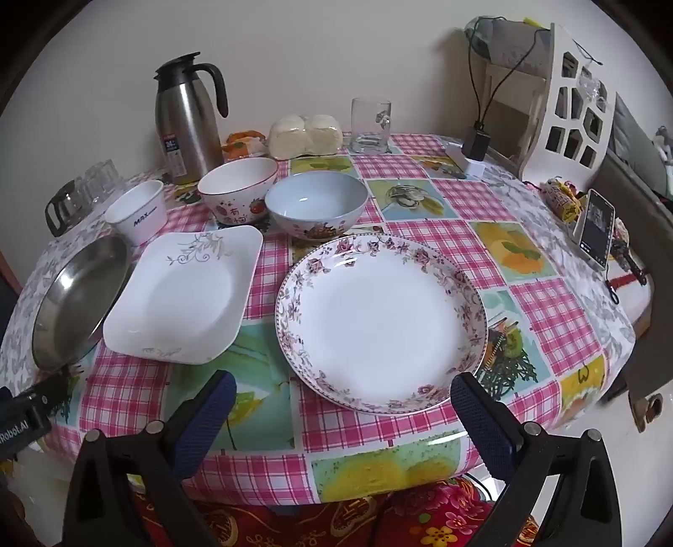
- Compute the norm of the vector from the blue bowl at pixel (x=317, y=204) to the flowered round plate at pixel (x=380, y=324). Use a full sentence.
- Between the blue bowl at pixel (x=317, y=204) and the flowered round plate at pixel (x=380, y=324), the distance is 17.8 cm.
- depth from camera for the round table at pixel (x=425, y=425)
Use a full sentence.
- In camera coordinates, the round table at pixel (x=425, y=425) has a depth of 16.8 cm.
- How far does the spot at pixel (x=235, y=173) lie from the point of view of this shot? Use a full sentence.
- Seen from the camera, the spot at pixel (x=235, y=173) lies at a depth of 33.6 cm.
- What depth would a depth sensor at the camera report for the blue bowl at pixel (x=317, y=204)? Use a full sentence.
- Looking through the camera, the blue bowl at pixel (x=317, y=204) is about 31.2 cm away.
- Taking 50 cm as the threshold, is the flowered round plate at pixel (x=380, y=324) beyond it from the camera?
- no
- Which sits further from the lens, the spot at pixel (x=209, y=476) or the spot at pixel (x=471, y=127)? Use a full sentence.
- Measured from the camera, the farther of the spot at pixel (x=471, y=127) and the spot at pixel (x=209, y=476) is the spot at pixel (x=471, y=127).
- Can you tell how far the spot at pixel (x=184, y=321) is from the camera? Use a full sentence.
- The distance between the camera and the spot at pixel (x=184, y=321) comes out to 22.1 cm.
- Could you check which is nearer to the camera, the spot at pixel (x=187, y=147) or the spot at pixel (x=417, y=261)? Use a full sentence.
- Of the spot at pixel (x=187, y=147) and the spot at pixel (x=417, y=261), the one in front from the camera's view is the spot at pixel (x=417, y=261).
